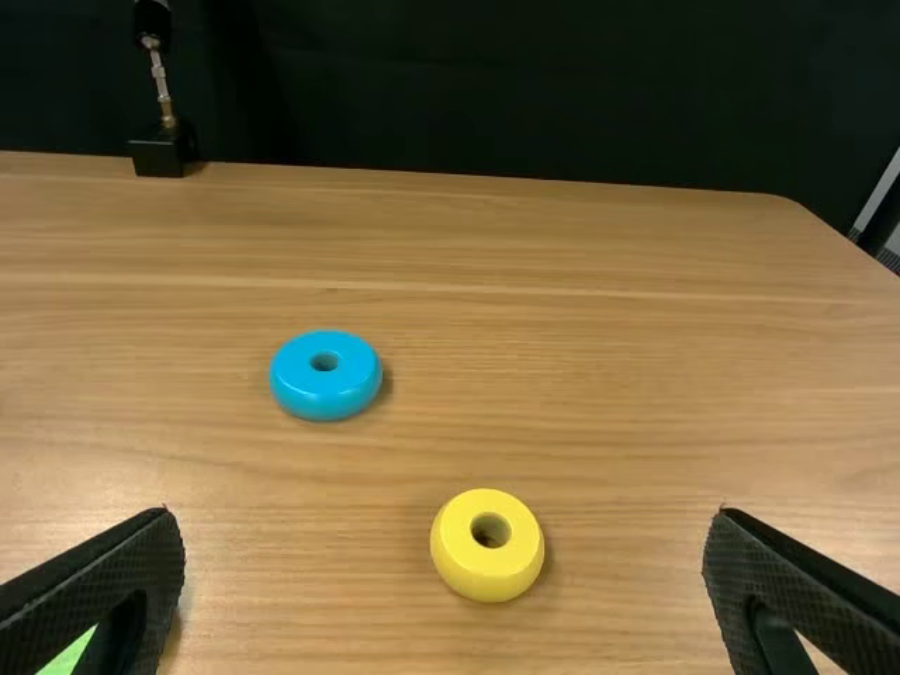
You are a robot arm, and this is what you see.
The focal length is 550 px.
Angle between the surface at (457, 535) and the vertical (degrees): 89
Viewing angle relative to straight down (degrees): 52
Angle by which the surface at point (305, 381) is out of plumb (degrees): 86
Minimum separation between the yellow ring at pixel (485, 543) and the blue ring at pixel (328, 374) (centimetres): 8.1
